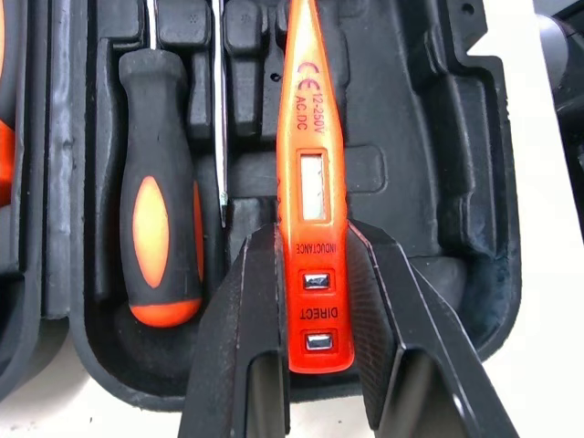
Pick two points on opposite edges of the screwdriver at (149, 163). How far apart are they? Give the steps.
True size ≈ 2.0 cm
Edges: (125, 164), (192, 162)
Size in the image = √((192 - 125)² + (164 - 162)²) = 67 px
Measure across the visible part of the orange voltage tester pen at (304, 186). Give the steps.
True size ≈ 1.8 cm
Edges: (278, 188), (345, 185)
Size in the image = √((345 - 278)² + (188 - 185)²) = 67 px
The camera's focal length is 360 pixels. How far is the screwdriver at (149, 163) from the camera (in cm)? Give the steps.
Distance = focal length · true size / size in the image = 360 · 2.0 / 67 = 10.7 cm
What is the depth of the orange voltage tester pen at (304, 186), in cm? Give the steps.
Distance = focal length · true size / size in the image = 360 · 1.8 / 67 = 9.7 cm
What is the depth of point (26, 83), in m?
0.104
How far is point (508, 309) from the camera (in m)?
0.104
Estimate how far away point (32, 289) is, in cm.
10.0
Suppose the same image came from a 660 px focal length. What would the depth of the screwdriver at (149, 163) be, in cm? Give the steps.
Distance = focal length · true size / size in the image = 660 · 2.0 / 67 = 19.7 cm
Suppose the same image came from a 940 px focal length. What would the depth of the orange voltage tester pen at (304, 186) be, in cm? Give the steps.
Distance = focal length · true size / size in the image = 940 · 1.8 / 67 = 25.3 cm
